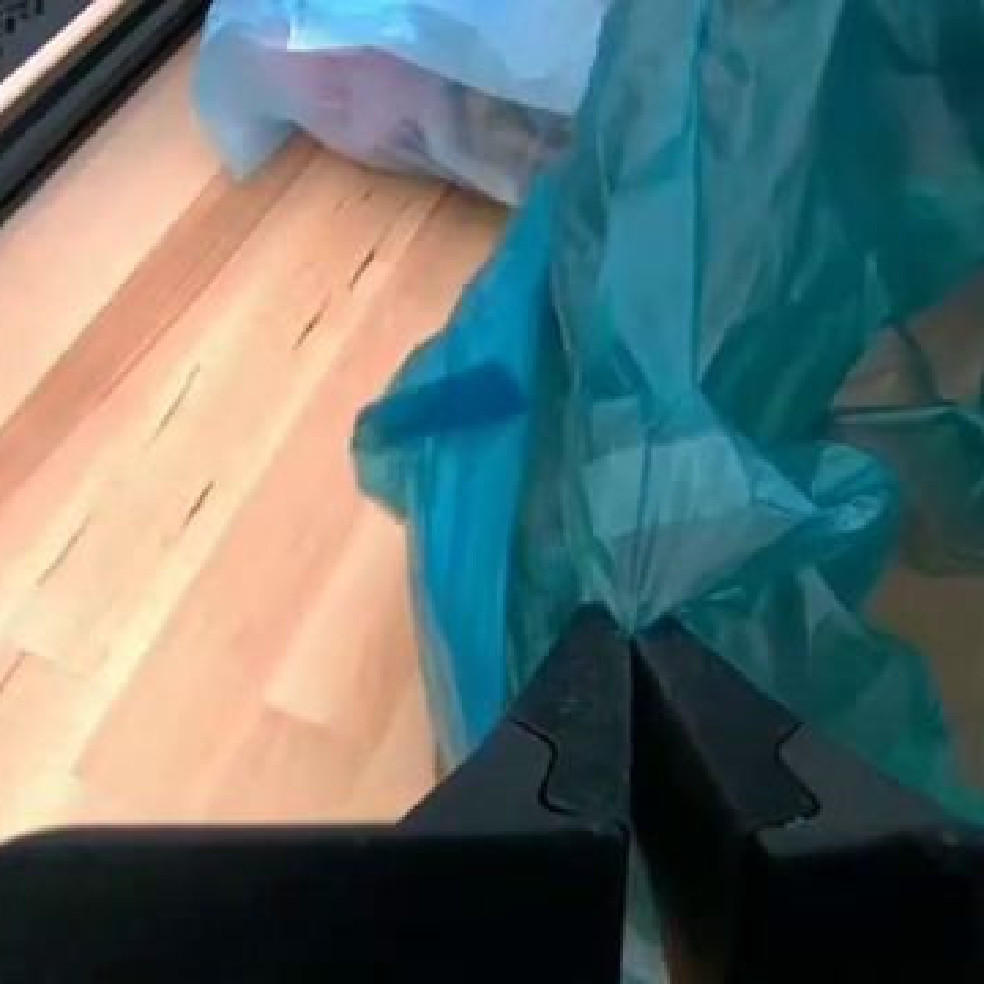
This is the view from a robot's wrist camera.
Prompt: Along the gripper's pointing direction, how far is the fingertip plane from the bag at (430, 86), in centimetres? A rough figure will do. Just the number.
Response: 31

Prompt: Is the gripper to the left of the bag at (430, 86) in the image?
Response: no

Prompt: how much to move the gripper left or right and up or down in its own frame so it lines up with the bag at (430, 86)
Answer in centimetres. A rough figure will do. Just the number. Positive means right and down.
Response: (-6, -9)

